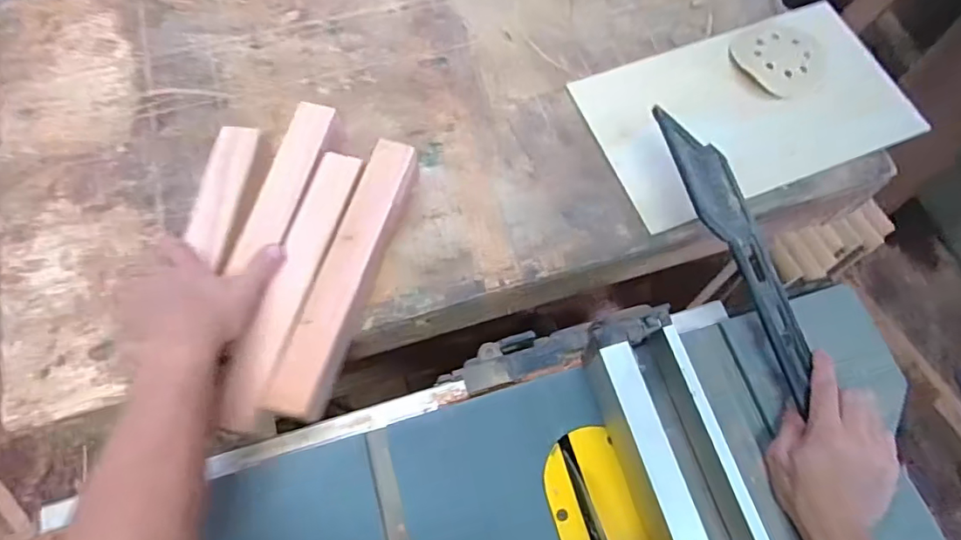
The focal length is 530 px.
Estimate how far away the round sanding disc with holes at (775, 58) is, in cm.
66.4
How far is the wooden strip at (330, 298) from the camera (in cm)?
53.5
